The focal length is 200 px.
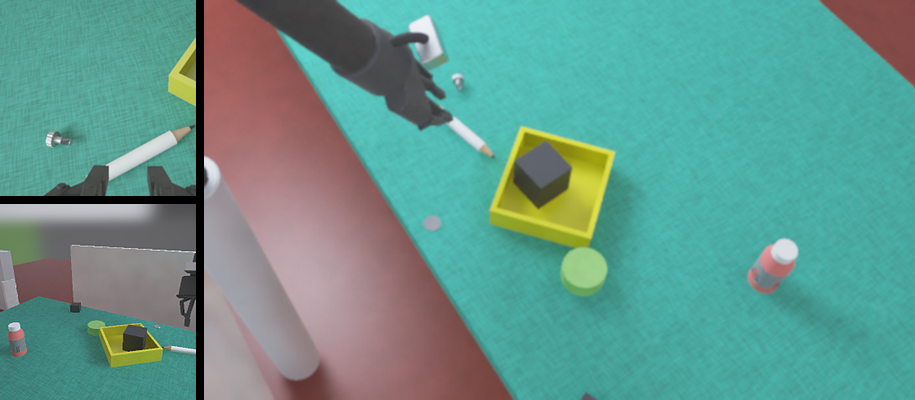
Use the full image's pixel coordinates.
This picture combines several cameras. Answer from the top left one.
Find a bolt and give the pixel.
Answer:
[56,139]

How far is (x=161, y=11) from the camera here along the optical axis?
299 mm

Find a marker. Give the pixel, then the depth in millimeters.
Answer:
(146, 151), 201 millimeters

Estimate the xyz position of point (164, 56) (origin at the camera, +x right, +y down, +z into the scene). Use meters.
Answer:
(0.089, -0.055, 0.262)

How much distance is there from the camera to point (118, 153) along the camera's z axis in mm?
225

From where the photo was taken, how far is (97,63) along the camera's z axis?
288mm

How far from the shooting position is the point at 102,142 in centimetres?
23.6

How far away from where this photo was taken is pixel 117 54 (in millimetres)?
286

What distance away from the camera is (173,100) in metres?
0.23

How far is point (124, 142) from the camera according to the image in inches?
8.97

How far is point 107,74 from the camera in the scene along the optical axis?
0.28 metres

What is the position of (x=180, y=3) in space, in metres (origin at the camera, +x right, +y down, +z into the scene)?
(0.125, -0.144, 0.296)
